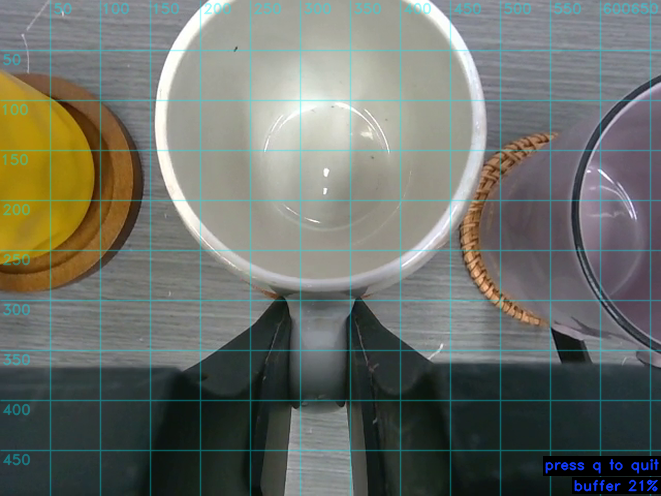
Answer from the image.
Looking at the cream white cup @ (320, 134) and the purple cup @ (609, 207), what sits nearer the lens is the cream white cup.
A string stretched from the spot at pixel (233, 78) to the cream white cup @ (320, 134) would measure 4.7 cm.
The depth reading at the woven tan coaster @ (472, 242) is 20.3 cm.
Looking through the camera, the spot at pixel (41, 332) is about 20.6 cm away.
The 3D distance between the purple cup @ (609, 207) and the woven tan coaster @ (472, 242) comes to 7.0 cm.
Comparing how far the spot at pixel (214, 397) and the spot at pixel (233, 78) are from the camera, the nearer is the spot at pixel (214, 397).
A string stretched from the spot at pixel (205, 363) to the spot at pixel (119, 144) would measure 15.9 cm.
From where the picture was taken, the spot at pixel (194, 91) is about 10.8 cm away.
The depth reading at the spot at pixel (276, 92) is 14.2 cm.
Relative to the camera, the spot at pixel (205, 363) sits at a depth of 8.4 cm.
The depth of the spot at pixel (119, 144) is 20.0 cm.
